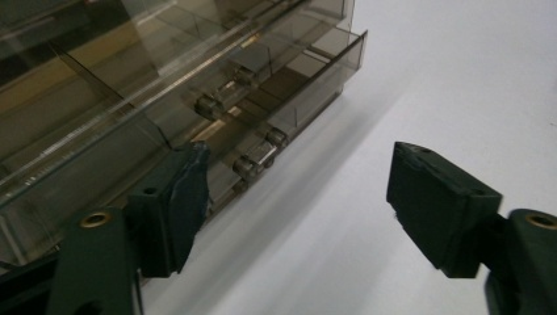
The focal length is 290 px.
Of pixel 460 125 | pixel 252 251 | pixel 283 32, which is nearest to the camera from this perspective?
pixel 283 32

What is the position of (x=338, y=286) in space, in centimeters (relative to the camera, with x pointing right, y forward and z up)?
(3.5, 16.2, -7.4)

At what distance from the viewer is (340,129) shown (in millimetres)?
225

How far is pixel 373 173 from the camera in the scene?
201 mm

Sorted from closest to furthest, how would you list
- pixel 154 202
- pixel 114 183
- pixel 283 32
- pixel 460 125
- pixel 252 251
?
pixel 154 202
pixel 114 183
pixel 283 32
pixel 252 251
pixel 460 125

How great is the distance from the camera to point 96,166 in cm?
10.8

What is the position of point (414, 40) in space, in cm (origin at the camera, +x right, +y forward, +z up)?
(14.2, 29.1, 12.1)

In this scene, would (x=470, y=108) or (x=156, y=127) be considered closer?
(x=156, y=127)

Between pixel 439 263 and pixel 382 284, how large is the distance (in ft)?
0.316

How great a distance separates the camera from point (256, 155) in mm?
182

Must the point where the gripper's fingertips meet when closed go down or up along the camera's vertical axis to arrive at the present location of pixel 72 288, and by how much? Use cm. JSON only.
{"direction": "down", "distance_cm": 1.7}

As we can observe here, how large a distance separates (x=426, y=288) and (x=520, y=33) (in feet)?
0.952

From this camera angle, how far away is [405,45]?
0.941 ft

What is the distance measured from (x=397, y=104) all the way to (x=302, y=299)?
6.70 inches

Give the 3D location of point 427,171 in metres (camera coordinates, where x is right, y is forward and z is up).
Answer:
(0.043, 0.082, -0.004)

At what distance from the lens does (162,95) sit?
11.5cm

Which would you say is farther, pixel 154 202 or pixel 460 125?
pixel 460 125

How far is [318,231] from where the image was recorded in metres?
0.182

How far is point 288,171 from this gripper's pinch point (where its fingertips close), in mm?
96

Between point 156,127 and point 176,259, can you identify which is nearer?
point 176,259

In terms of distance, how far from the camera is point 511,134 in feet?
0.698

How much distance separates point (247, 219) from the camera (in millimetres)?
190

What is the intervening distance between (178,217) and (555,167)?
0.813 ft

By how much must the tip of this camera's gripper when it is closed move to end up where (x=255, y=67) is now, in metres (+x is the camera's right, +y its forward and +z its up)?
(-0.022, 0.037, 0.054)

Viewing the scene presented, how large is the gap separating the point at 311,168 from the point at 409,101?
0.351 feet

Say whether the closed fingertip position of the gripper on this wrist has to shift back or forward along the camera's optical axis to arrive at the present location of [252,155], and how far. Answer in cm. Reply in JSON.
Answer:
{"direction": "forward", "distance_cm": 6.9}

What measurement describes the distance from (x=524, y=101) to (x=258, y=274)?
25.3 centimetres
